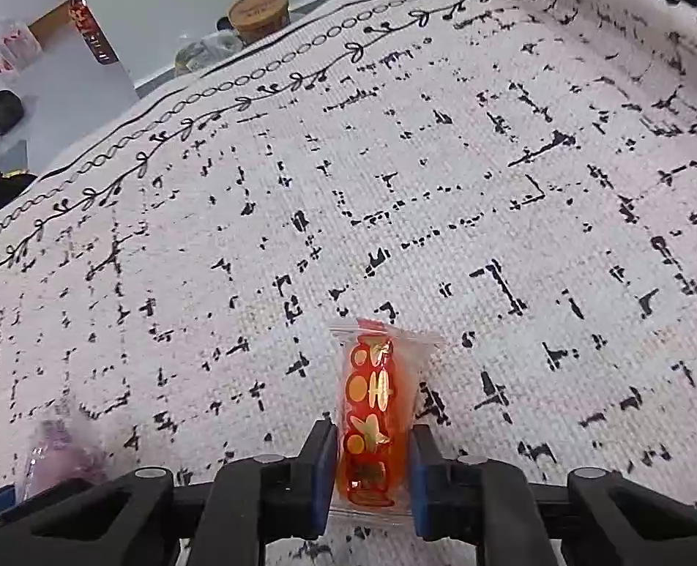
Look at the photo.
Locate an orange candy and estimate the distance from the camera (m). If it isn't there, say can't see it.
(373, 417), 0.14 m
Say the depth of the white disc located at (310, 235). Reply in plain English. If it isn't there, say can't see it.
can't see it
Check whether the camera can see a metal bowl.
nope
